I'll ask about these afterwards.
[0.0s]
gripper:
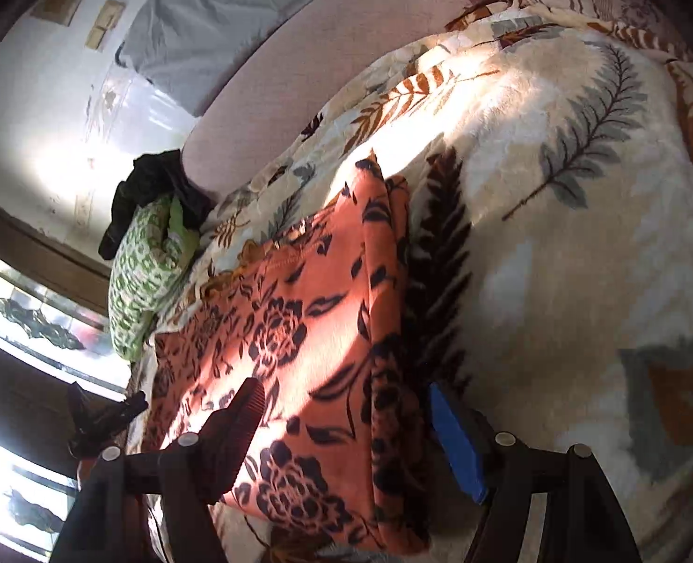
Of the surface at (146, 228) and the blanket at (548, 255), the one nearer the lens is the blanket at (548, 255).
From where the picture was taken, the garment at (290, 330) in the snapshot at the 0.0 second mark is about 20 centimetres away.
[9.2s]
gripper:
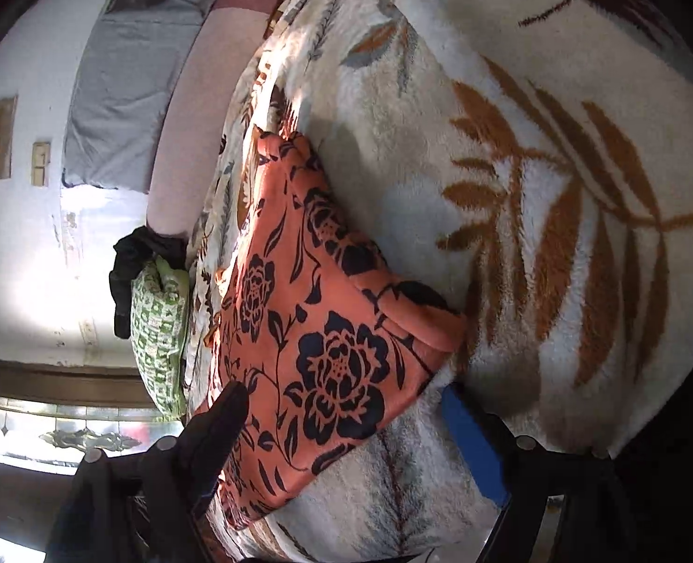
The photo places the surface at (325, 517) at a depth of 17 centimetres.
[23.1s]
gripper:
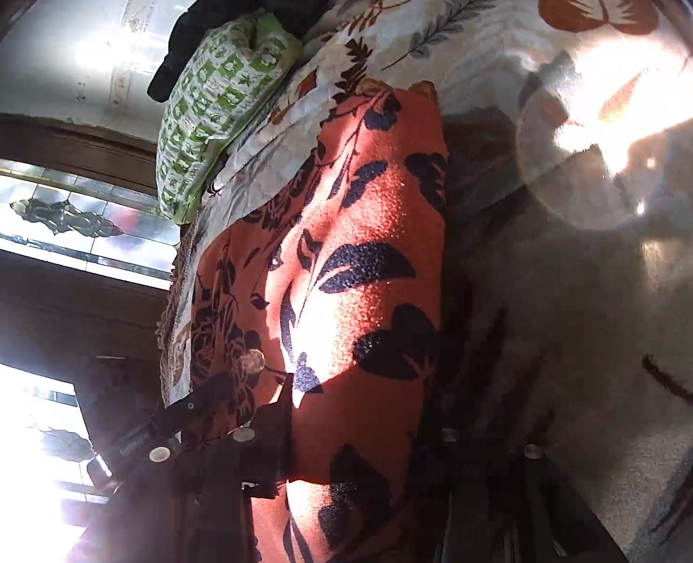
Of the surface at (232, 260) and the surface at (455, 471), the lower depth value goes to the surface at (455, 471).
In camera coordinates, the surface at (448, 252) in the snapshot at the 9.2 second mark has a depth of 11 centimetres.
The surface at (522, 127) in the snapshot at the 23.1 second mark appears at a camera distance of 11 centimetres.
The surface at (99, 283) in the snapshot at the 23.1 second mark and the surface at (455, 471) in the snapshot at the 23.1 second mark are 115 centimetres apart.
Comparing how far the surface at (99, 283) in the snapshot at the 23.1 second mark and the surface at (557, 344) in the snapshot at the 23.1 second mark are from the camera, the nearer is the surface at (557, 344) in the snapshot at the 23.1 second mark.
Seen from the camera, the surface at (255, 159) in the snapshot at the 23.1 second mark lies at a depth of 40 centimetres.
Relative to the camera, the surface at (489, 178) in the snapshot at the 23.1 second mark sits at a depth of 12 centimetres.
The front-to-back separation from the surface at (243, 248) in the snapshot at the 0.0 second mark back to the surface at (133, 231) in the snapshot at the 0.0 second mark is 21 centimetres.
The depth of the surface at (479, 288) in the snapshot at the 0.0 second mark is 14 centimetres.
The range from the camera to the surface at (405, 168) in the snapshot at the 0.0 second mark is 23 centimetres.
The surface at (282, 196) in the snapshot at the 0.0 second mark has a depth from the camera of 39 centimetres.
